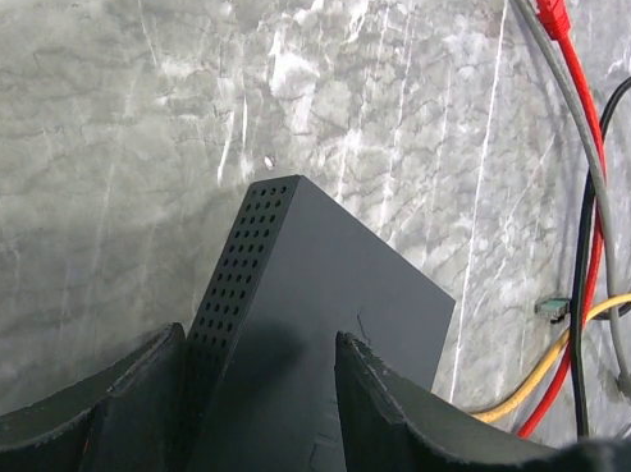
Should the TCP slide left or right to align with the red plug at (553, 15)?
Looks like right.
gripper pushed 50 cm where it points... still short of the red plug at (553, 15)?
no
